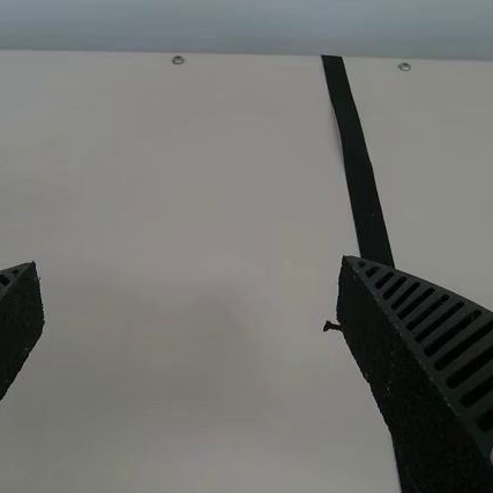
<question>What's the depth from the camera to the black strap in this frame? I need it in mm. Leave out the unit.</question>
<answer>366</answer>
